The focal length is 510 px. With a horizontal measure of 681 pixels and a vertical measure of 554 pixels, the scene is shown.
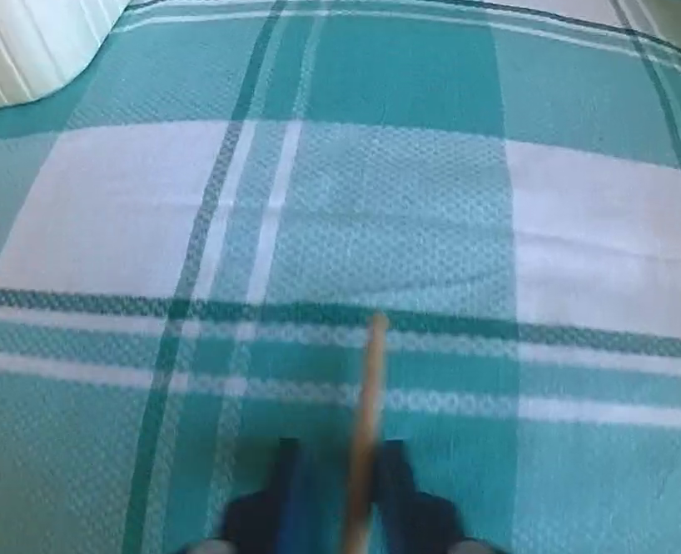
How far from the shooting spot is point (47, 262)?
6.15 inches

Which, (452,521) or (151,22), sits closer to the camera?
(452,521)

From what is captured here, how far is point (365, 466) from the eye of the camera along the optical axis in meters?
0.121

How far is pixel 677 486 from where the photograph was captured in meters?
0.115

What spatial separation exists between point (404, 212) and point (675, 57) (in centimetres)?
19.2

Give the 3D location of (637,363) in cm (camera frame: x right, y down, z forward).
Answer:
(8.9, 2.4, 13.4)

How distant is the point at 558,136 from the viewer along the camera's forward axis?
0.177m

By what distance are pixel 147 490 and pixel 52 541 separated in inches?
1.38

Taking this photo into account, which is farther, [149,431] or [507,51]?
[507,51]

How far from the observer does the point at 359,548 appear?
0.112 metres

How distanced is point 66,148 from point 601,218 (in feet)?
0.668

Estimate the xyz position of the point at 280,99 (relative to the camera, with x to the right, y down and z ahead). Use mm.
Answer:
(-23, -69, 188)

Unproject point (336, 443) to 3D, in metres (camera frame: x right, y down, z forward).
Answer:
(-0.001, 0.043, 0.127)

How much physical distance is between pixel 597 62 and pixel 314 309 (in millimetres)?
177

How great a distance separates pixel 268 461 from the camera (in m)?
0.125

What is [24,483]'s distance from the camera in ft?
0.395

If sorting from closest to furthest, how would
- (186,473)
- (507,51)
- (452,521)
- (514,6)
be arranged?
(452,521), (186,473), (507,51), (514,6)

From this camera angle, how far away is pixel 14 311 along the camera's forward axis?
147 millimetres

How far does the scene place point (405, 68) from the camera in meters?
0.196

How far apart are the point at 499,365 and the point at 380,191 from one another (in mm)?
67

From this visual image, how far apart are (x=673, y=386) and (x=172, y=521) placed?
150 mm

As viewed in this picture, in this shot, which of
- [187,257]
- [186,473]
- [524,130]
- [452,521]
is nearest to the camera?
[452,521]

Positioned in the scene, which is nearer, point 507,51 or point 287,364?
point 287,364
